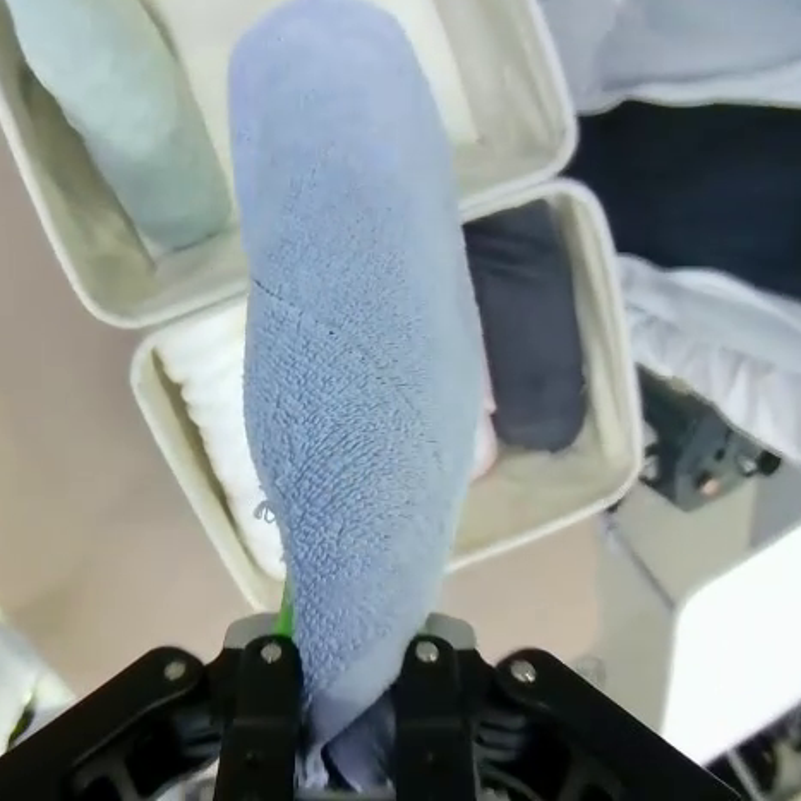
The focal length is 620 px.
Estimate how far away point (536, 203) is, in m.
0.367
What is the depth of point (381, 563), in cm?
11.0
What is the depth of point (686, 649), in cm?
74.4
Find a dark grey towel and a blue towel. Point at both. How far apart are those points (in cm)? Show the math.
Dark grey towel: pixel (518, 261), depth ≈ 38.4 cm
Blue towel: pixel (362, 381), depth ≈ 12.6 cm
Offset across the image ≈ 15.0 cm
Depth offset = 38.4 - 12.6 = 25.8 cm
Straight-line distance = √(offset across the image² + depth offset²) = √(15.0² + 25.8²) = 29.8 cm
